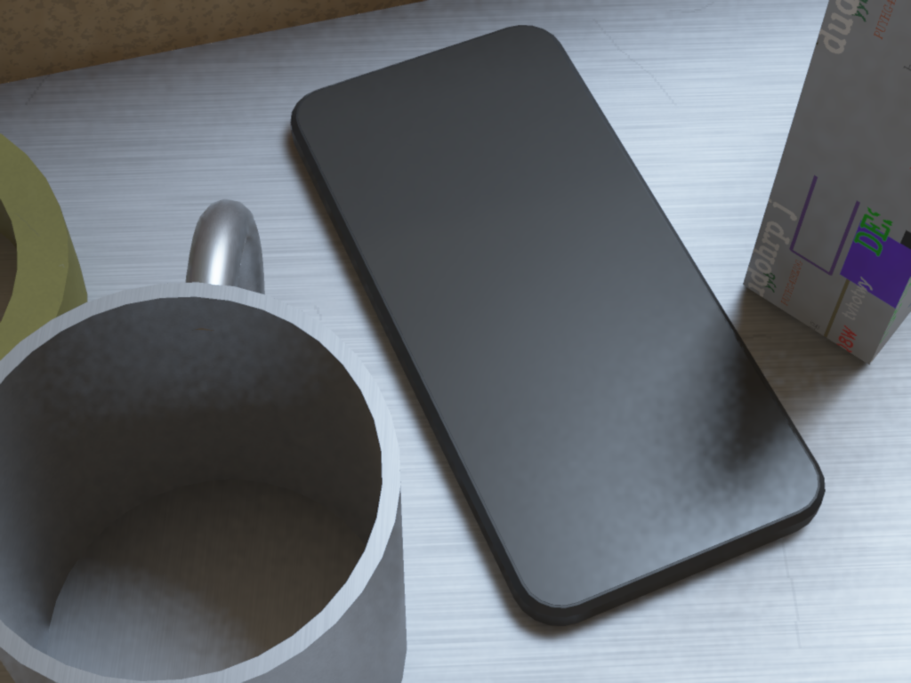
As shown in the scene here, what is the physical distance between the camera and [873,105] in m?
0.310

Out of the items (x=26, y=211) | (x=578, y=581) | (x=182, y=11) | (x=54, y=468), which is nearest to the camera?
(x=54, y=468)

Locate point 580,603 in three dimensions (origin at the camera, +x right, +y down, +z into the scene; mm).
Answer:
(26, 54, 332)

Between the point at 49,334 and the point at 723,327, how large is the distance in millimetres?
156

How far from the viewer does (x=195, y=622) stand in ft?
1.092

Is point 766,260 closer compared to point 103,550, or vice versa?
point 103,550

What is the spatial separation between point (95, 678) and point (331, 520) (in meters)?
0.100

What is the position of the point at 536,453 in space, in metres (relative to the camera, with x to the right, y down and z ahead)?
(0.017, 0.024, 0.349)

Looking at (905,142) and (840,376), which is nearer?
(905,142)

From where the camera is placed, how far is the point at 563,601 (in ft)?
1.089

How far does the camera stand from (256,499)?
34.7 centimetres

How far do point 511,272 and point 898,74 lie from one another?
4.19 inches

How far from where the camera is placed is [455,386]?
357 millimetres

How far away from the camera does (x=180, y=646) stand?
13.01 inches

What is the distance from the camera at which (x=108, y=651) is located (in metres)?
0.330

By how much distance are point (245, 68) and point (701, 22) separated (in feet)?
0.392

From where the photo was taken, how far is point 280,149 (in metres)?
0.401

